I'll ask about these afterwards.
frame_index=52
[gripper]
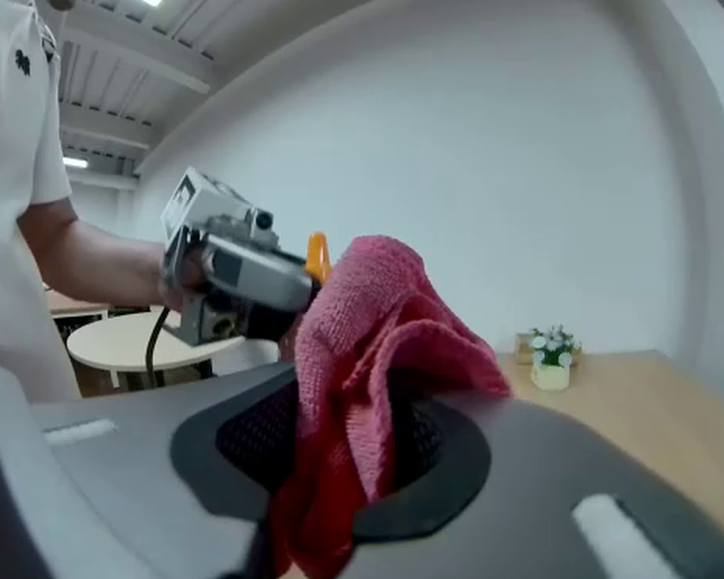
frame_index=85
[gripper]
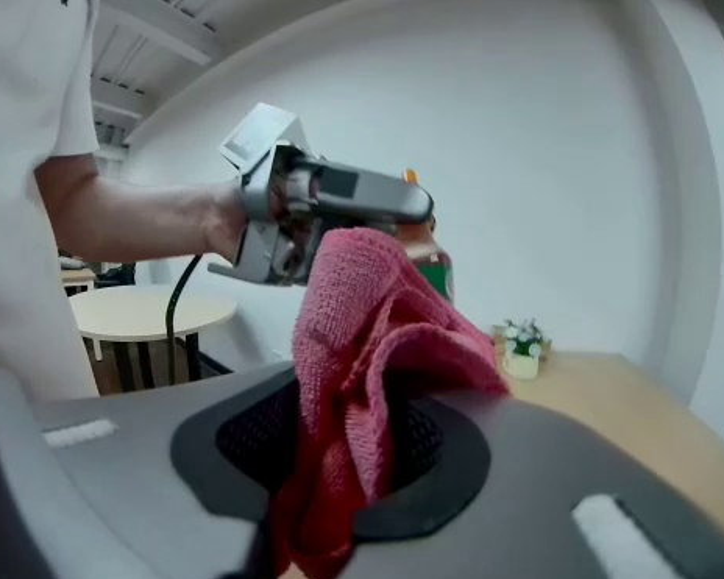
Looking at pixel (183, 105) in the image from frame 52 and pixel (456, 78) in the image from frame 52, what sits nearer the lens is pixel (456, 78) in the image from frame 52.
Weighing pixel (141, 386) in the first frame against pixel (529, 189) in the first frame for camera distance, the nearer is pixel (529, 189) in the first frame.
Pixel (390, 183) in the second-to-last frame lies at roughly 99.4cm from the camera.
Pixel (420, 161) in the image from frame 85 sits 94.5cm from the camera.
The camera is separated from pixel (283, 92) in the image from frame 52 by 117.0cm.
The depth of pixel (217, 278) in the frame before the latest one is 14.4cm.
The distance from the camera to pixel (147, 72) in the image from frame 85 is 131.6cm.
